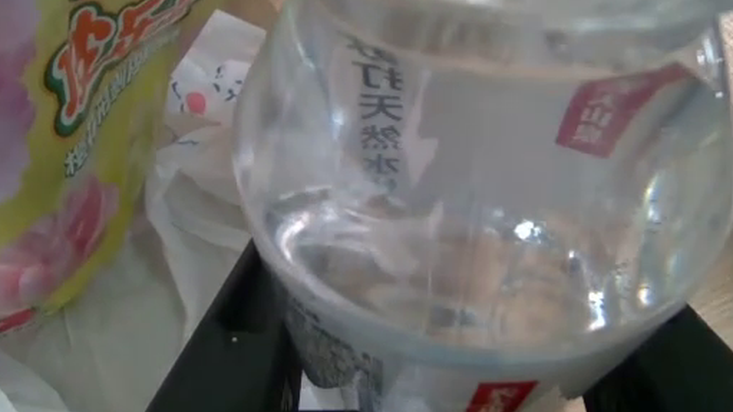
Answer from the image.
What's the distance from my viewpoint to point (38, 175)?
13.0 centimetres
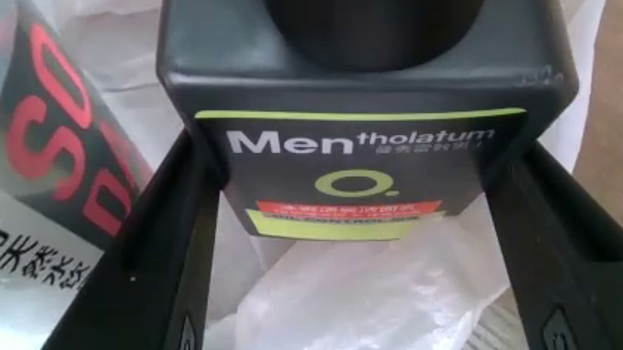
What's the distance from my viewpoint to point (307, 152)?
9.0 centimetres
